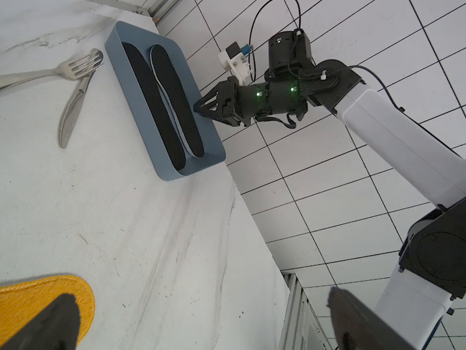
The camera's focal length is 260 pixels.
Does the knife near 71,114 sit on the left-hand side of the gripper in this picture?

Yes.

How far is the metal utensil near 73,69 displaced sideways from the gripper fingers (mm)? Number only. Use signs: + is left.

+173

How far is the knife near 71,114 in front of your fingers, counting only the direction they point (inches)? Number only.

10.3

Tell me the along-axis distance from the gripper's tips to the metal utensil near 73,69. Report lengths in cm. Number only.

31.3

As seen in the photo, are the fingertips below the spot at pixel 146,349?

No.

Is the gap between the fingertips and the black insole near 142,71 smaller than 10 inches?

No.

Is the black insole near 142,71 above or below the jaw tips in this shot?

Above.

